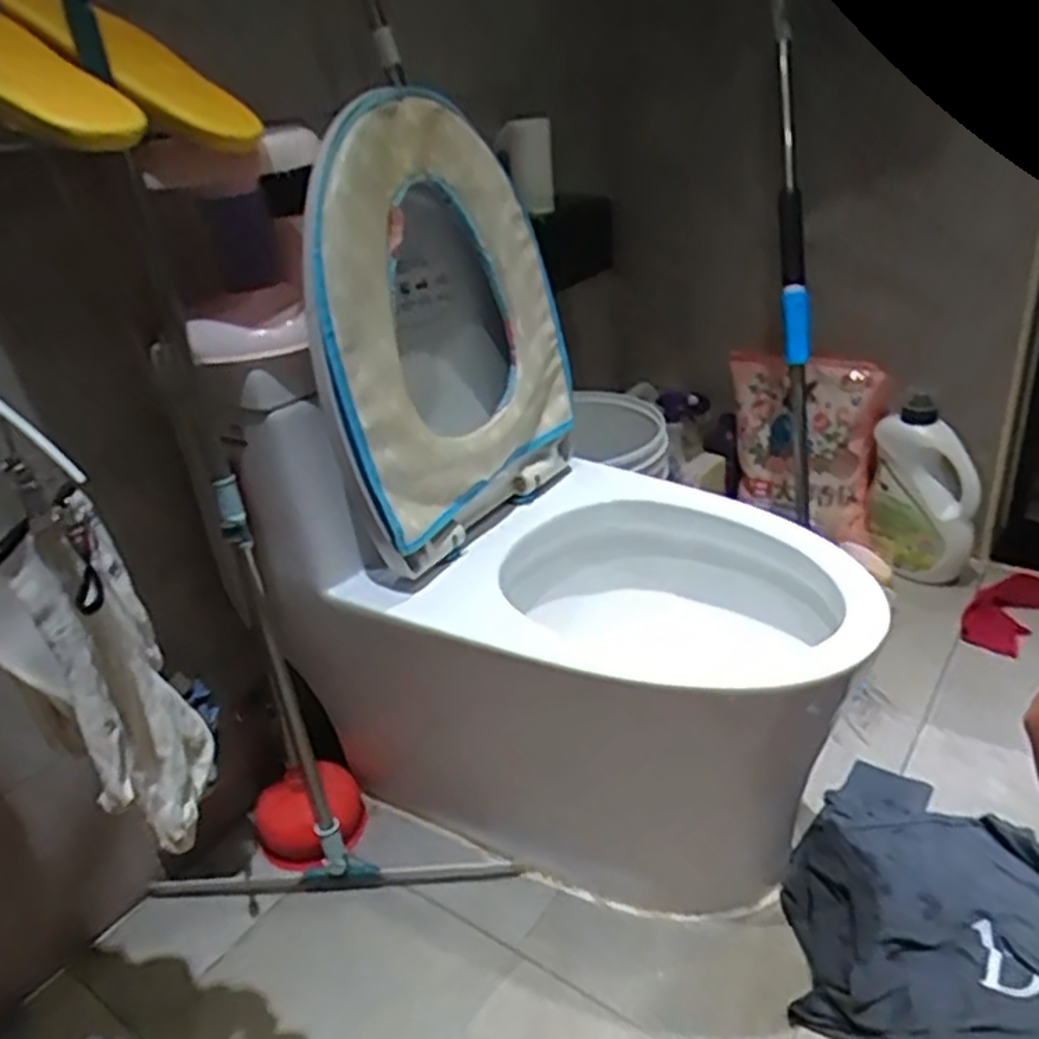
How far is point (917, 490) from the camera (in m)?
1.441
